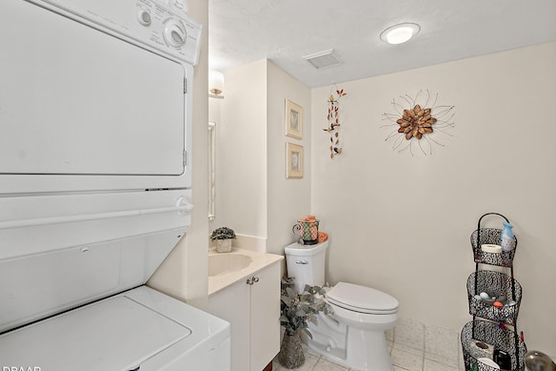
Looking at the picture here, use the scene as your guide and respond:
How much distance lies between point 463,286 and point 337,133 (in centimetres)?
168

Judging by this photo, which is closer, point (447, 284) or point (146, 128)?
point (146, 128)

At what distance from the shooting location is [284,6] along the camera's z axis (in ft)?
5.01

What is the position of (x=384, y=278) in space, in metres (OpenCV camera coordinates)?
(0.97, 0.85, 2.53)

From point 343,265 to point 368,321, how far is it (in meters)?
0.73

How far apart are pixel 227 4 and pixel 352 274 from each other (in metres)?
2.42

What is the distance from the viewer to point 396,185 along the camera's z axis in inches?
97.7

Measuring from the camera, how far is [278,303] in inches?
78.6

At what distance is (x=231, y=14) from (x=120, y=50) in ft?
3.43

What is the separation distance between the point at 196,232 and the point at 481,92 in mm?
2373

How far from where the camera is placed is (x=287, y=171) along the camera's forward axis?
2.46 m

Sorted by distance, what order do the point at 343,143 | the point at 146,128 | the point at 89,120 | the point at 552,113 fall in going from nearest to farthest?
the point at 89,120 → the point at 146,128 → the point at 552,113 → the point at 343,143

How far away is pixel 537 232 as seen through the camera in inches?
79.0

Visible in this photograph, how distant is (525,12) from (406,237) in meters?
1.70

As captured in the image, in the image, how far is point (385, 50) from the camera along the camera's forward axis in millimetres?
2057

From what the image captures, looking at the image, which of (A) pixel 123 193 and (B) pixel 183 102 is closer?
(A) pixel 123 193

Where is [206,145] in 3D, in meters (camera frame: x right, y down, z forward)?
(-0.31, -0.17, 1.15)

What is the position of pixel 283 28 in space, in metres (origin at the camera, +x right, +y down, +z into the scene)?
(0.03, -1.01, 1.74)

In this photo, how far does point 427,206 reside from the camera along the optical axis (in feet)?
7.76

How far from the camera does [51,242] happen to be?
65 cm

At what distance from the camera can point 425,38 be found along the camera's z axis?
191 cm

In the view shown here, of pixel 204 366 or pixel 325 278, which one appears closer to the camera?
pixel 204 366

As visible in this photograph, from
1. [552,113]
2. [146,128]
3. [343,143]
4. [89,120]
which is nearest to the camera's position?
[89,120]
